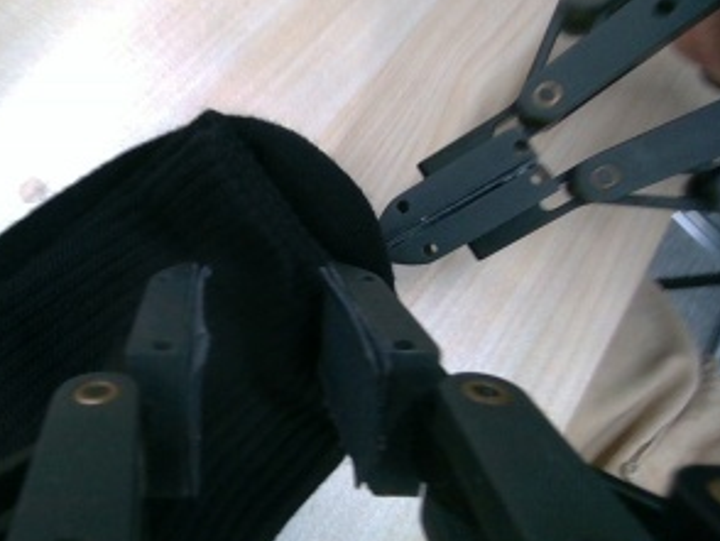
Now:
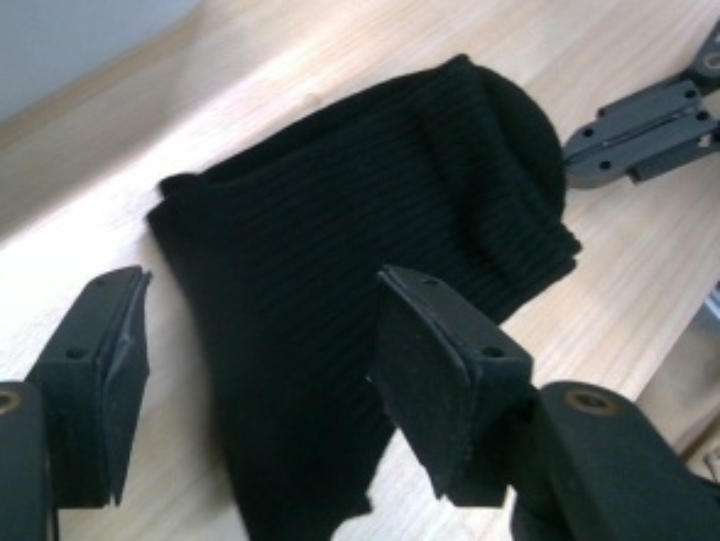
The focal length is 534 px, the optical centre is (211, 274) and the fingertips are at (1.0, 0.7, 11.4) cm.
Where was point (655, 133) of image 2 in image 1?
[484, 202]
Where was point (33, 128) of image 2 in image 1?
out of view
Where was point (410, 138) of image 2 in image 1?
[155, 241]
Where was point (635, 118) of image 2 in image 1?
[459, 182]
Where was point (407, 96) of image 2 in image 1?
[142, 181]
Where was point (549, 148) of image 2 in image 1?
[359, 214]
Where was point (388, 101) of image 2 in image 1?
[118, 191]
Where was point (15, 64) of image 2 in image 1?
out of view
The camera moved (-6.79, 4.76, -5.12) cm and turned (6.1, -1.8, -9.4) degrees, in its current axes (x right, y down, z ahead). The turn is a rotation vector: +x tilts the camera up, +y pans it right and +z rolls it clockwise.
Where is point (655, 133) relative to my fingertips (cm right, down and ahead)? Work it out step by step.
Match in image 1: (484, 202)
Lens distortion: small
Corrected for the turn = (484, 202) rotated by (-6.1, 1.8, 9.4) degrees = (508, 306)
Parallax in y = 306 - 133 = 173 px
Pixels from centre = 306 - 274 = 32 px
Depth = (focal length × move down - pixels from centre × move ahead) / parallax = (534 × 4.76 - 32 × (-5.12)) / 173 = (2541.84 - (-163.84)) / 173 = 2705.68 / 173 = 15.6 cm
Right of the camera ≈ 13.1 cm
Down from the camera ≈ -4.2 cm
Offset = (right, down, depth) - fingertips = (13.1, -4.2, 15.6) - (1.0, 0.7, 11.4) = (12.1, -4.9, 4.2) cm
If I closed now, would that point be between the fingertips? no
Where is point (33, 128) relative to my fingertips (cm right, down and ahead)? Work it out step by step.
Match in image 1: out of view, so can't triangulate
Depth by eye ≈ 15.1 cm
Right of the camera = (x - centre x) × depth / focal length = (33 - 211) × 15.1 / 534 = -5.0 cm
Down from the camera = (y - centre y) × depth / focal length = (128 - 274) × 15.1 / 534 = -4.1 cm
Offset = (right, down, depth) - fingertips = (-5.0, -4.1, 15.1) - (1.0, 0.7, 11.4) = (-6.0, -4.8, 3.7) cm
If I closed now, would that point be between the fingertips? no
